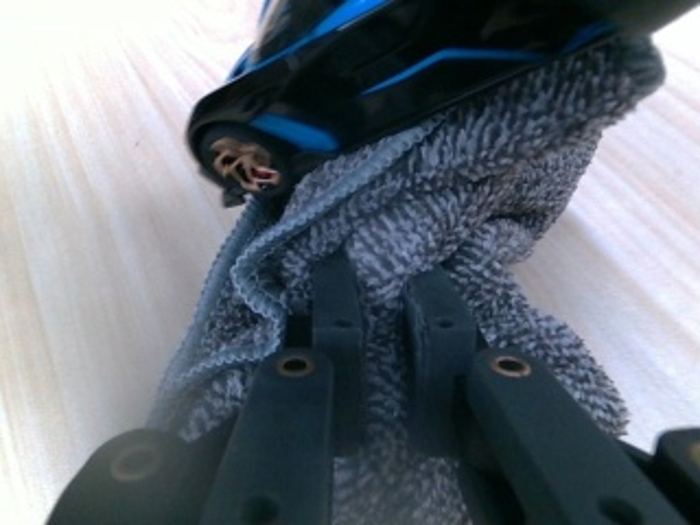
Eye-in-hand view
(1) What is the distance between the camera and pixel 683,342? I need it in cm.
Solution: It's about 14.1 centimetres away.
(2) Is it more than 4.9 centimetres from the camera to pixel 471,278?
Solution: yes
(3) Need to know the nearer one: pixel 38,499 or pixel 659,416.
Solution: Pixel 659,416, I think.
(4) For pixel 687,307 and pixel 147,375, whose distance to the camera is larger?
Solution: I think pixel 147,375.
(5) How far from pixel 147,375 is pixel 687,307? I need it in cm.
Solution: Estimated: 17.7 centimetres.
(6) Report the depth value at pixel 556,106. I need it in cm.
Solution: 7.5 centimetres or so.
